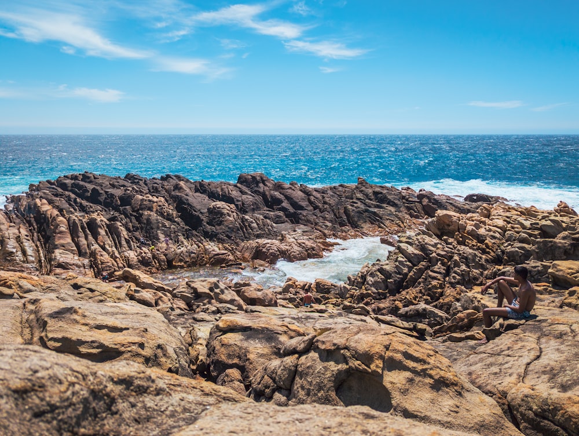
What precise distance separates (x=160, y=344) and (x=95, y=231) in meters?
26.6

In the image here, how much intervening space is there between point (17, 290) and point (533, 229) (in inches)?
835

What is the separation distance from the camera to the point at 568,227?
17344 millimetres

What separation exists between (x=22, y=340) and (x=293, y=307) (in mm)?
11146

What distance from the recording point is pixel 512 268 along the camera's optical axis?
15766mm

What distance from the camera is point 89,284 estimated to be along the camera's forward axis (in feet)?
43.4

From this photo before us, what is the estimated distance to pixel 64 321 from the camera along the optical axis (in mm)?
7902

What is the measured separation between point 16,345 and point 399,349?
208 inches

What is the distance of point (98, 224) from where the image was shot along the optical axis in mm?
31781

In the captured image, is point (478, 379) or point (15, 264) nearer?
point (478, 379)

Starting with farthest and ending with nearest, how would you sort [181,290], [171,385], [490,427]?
[181,290], [490,427], [171,385]

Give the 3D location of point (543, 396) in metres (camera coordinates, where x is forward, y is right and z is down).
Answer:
(5.98, 3.86, 2.71)

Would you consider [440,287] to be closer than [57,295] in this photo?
No

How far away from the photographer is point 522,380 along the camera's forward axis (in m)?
6.73

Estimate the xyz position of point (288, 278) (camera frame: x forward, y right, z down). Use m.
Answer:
(25.06, -0.06, 3.86)

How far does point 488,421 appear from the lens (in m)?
5.79

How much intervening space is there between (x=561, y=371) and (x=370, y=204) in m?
37.1

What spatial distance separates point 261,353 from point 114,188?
125 feet

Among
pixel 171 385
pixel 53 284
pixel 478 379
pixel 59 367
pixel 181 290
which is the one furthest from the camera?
pixel 181 290

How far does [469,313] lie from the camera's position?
470 inches

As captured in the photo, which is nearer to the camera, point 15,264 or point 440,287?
point 440,287

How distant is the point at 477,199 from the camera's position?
158ft

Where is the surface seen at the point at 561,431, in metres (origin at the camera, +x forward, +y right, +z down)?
(5.63, 3.89, 3.06)
